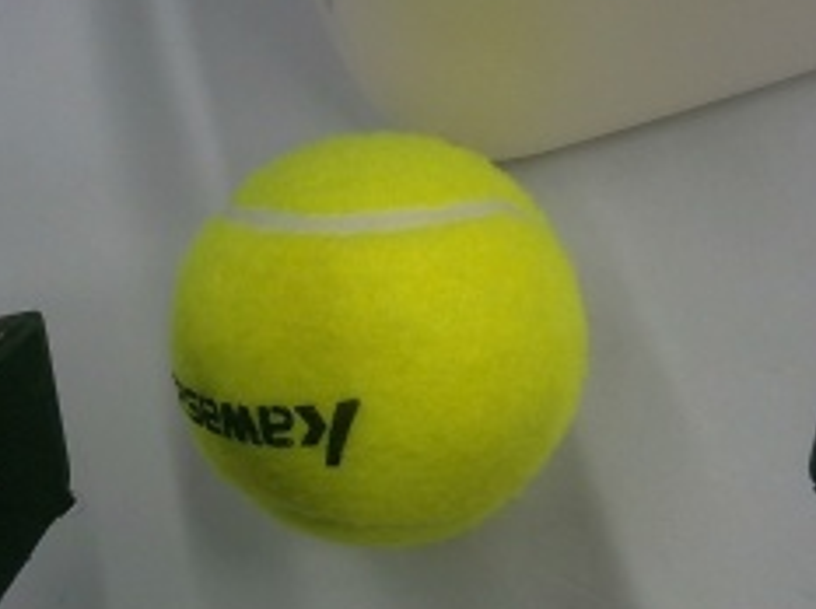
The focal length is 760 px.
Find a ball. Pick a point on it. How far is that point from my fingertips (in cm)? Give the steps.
Where the fingertips would meet: at (444, 393), depth ≈ 11.2 cm
Ball: at (379, 337), depth ≈ 9.8 cm
Ahead = object depth - fingertip depth = 9.8 - 11.2 = -1.4 cm
Right of the fingertips ≈ -0.9 cm
Down from the fingertips ≈ -0.8 cm
Distance = sqrt(ahead^2 + right^2 + down^2) = sqrt((-1.4)^2 + (-0.9)^2 + (-0.8)^2) = 1.8 cm
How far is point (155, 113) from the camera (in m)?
0.189
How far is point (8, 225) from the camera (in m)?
0.178
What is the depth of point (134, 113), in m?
0.189
